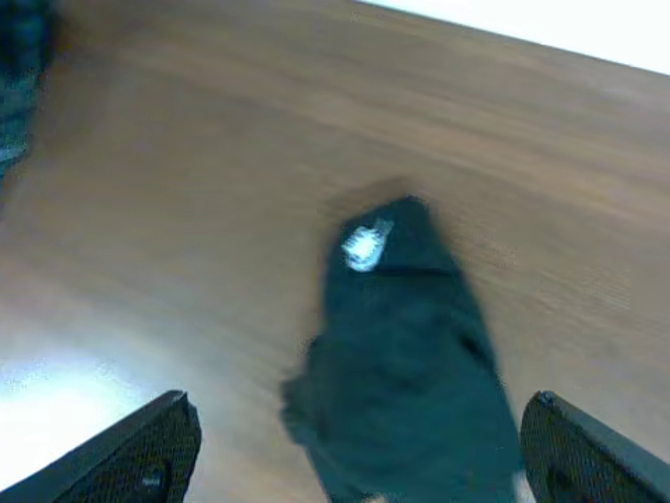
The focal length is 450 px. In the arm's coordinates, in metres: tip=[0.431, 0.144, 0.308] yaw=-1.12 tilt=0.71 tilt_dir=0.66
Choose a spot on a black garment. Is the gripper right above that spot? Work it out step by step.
Black garment: pixel (397, 417)
Where the gripper would land: (421, 386)
Offset right in the image: about -0.018 m
Offset up in the image: about -0.022 m
Image right, in the arm's axes = (cos(yaw), sin(yaw)) = (cos(-1.12), sin(-1.12)) = (0.436, -0.900)
Image up, in the arm's axes = (-sin(yaw), cos(yaw)) = (0.900, 0.436)
Move = offset right * image right + offset up * image up = -0.018 * (0.436, -0.900) + (-0.022) * (0.900, 0.436) = (-0.028, 0.007) m
New position = tip + move = (0.431, 0.144) + (-0.028, 0.007) = (0.403, 0.151) m
Distance to move = sqrt((-0.028)^2 + 0.007^2) = 0.029 m
Lined up (within 0.02 m)? 0.029 >= 0.02, so no
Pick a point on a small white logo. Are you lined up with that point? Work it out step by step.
Small white logo: pixel (366, 243)
Where the gripper would land: (421, 386)
Offset right in the image: about -0.044 m
Offset up in the image: about 0.114 m
Image right, in the arm's axes = (cos(yaw), sin(yaw)) = (cos(-1.12), sin(-1.12)) = (0.436, -0.900)
Image up, in the arm's axes = (-sin(yaw), cos(yaw)) = (0.900, 0.436)
Move = offset right * image right + offset up * image up = -0.044 * (0.436, -0.900) + 0.114 * (0.900, 0.436) = (0.083, 0.089) m
New position = tip + move = (0.431, 0.144) + (0.083, 0.089) = (0.514, 0.233) m
Distance to move = sqrt(0.083^2 + 0.089^2) = 0.122 m
Lined up (within 0.02 m)? 0.122 >= 0.02, so no
